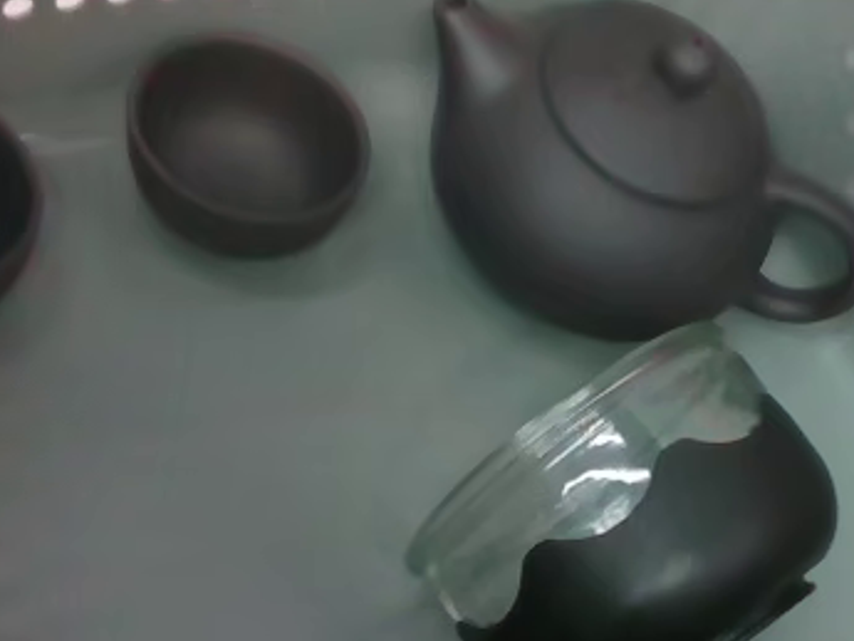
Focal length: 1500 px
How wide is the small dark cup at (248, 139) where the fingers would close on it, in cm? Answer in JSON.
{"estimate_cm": 4.9}
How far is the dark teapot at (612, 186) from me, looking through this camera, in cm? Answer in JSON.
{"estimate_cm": 30.9}
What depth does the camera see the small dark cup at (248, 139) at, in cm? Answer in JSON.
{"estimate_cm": 31.6}
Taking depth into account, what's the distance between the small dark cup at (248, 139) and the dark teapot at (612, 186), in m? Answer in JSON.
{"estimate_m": 0.077}
